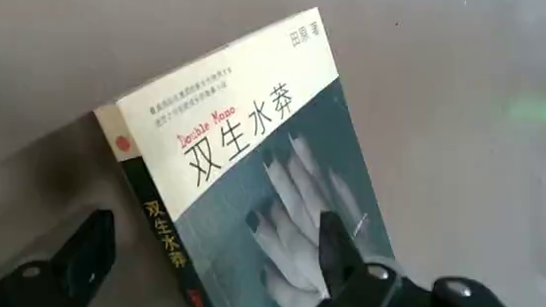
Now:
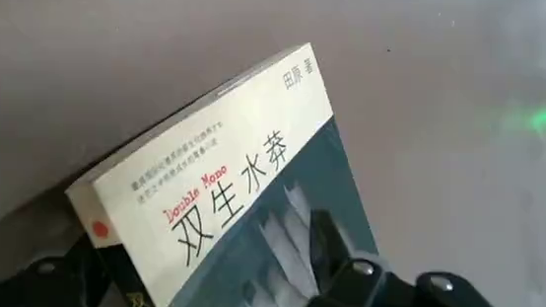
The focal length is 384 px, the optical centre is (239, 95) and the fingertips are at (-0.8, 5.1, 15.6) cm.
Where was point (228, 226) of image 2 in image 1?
[235, 160]
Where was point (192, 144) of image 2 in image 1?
[204, 84]
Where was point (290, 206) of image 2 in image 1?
[293, 153]
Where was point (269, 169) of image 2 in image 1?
[275, 116]
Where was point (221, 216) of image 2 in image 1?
[229, 150]
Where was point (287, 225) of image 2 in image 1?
[290, 169]
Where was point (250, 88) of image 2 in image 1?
[259, 41]
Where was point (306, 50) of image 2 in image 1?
[313, 14]
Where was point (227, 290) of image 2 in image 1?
[233, 215]
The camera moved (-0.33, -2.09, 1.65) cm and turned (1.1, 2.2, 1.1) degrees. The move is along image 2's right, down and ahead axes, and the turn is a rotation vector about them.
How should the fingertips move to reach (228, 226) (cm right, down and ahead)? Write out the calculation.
Match in image 1: (235, 160)
Lens distortion: small
With the camera's turn undone = (235, 160) rotated by (-1.1, -2.2, -1.1) degrees = (222, 168)
Shift in y = 168 - 226 = -58 px
Pixels from centre = 168 - 95 = 73 px
Depth = (focal length · move down - pixels from centre · move ahead) / shift = (384 · (-2.09) - 73 · 1.65) / (-58) = (-802.56 - 120.45) / (-58) = -923.01 / (-58) = 15.9 cm
Right of the camera = (x - centre x) · depth / focal length = (228 - 239) · 15.9 / 384 = -0.5 cm
Down from the camera = (y - centre y) · depth / focal length = (226 - 95) · 15.9 / 384 = 5.4 cm
From the fingertips = (right, down, depth) - fingertips = (-0.5, 5.4, 15.9) - (-0.8, 5.1, 15.6) = (0.3, 0.3, 0.3) cm
If I closed now, would that point be between the fingertips? yes
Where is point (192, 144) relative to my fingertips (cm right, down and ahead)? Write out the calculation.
Match in image 1: (204, 84)
Lens distortion: small
With the camera's turn undone = (204, 84) rotated by (-1.1, -2.2, -1.1) degrees = (189, 92)
Shift in y = 92 - 144 = -52 px
Pixels from centre = 92 - 95 = -3 px
Depth = (focal length · move down - pixels from centre · move ahead) / shift = (384 · (-2.09) - (-3) · 1.65) / (-52) = (-802.56 - (-4.95)) / (-52) = -797.61 / (-52) = 15.3 cm
Right of the camera = (x - centre x) · depth / focal length = (192 - 239) · 15.3 / 384 = -1.9 cm
Down from the camera = (y - centre y) · depth / focal length = (144 - 95) · 15.3 / 384 = 2.0 cm
From the fingertips = (right, down, depth) - fingertips = (-1.9, 2.0, 15.3) - (-0.8, 5.1, 15.6) = (-1.1, -3.1, -0.3) cm
If I closed now, would that point be between the fingertips? no
